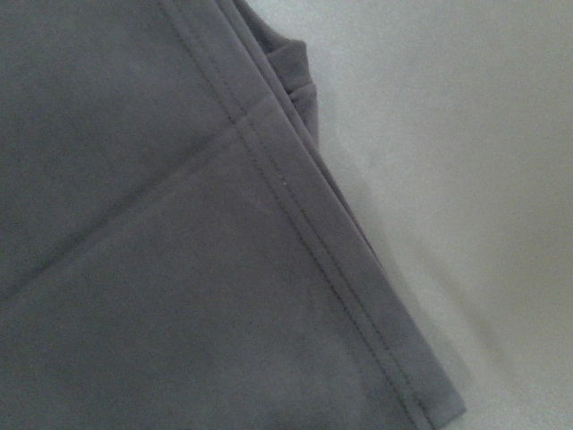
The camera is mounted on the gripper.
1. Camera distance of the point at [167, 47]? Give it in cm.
Roughly 17.1 centimetres
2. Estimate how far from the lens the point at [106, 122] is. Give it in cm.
Roughly 17.0 centimetres
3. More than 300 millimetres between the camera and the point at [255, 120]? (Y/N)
N
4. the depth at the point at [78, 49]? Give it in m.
Roughly 0.171 metres
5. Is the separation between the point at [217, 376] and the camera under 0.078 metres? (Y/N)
N
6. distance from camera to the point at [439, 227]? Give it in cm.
Roughly 17.2 centimetres
